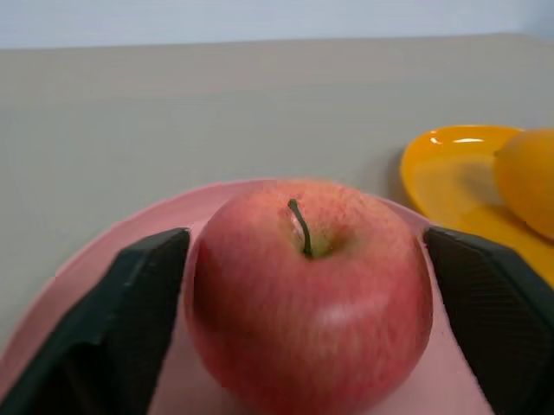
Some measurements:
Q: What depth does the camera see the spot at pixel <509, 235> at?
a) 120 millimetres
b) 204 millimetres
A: b) 204 millimetres
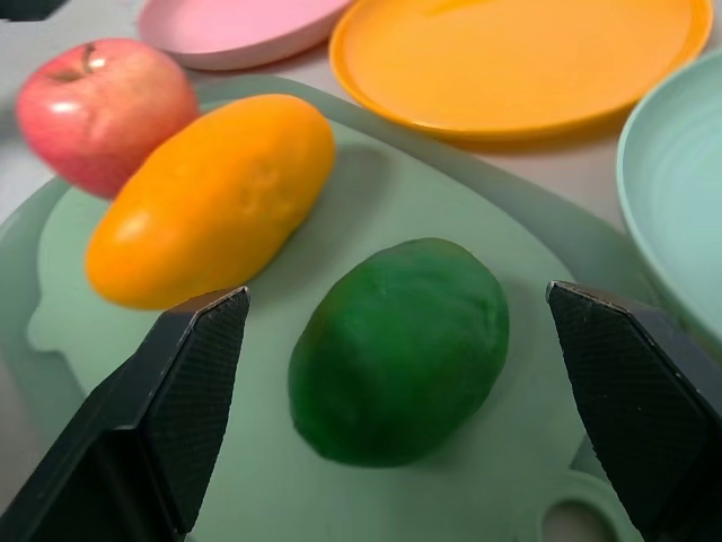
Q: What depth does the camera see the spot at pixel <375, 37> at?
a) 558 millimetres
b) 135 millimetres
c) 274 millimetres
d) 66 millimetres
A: c) 274 millimetres
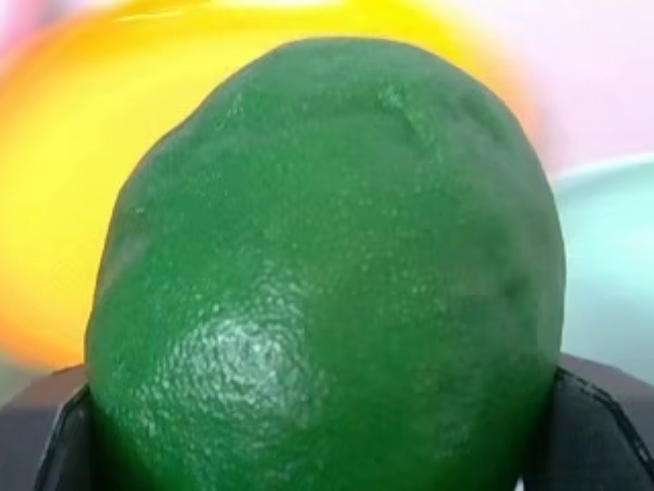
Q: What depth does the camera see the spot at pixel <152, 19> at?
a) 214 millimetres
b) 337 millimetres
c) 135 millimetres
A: b) 337 millimetres
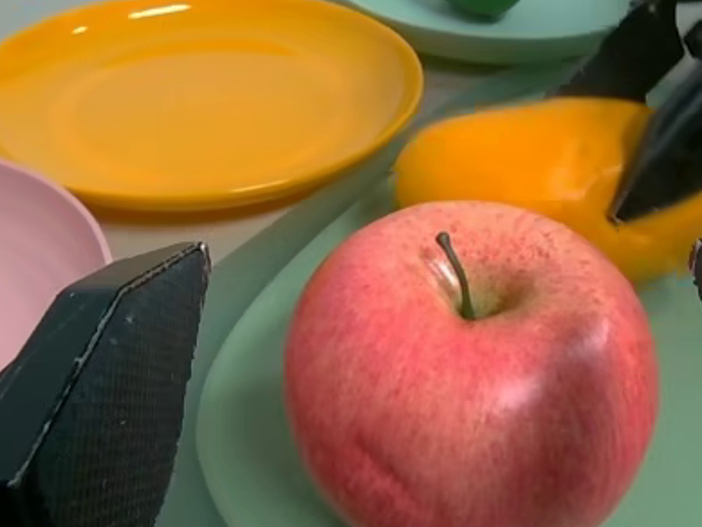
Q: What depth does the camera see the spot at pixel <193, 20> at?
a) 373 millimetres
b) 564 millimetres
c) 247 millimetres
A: a) 373 millimetres
